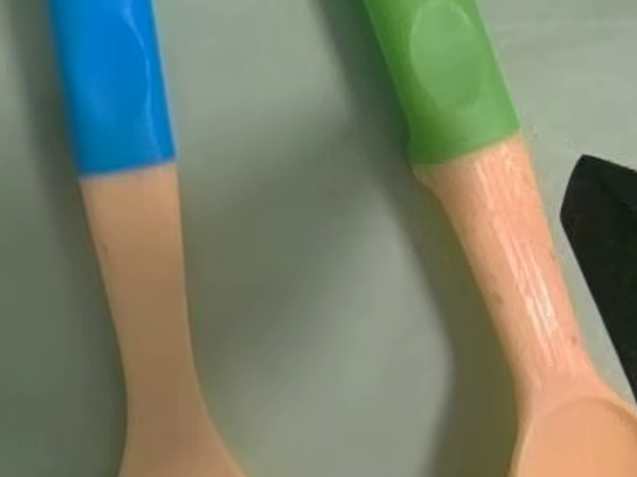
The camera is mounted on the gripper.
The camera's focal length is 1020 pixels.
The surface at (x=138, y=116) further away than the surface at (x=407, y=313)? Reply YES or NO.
NO.

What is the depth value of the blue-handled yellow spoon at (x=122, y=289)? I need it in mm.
About 152 millimeters.

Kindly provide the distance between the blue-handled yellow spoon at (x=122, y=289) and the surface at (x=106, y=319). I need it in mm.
About 10 millimeters.

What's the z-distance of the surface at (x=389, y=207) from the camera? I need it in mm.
About 167 millimeters.

